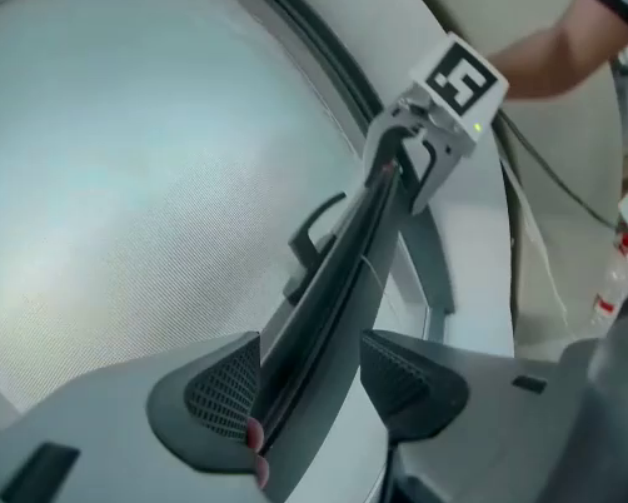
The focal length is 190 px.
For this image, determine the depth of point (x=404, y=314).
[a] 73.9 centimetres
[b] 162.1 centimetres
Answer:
a
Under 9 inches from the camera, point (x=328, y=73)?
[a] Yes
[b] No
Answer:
b
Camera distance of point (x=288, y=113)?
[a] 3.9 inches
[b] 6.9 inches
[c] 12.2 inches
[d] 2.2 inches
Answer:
c
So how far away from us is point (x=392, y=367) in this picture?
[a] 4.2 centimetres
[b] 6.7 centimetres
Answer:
b
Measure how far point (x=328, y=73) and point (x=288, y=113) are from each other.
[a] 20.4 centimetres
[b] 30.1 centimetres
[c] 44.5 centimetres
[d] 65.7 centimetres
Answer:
a
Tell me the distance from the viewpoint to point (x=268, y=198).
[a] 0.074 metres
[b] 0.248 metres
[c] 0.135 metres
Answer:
b
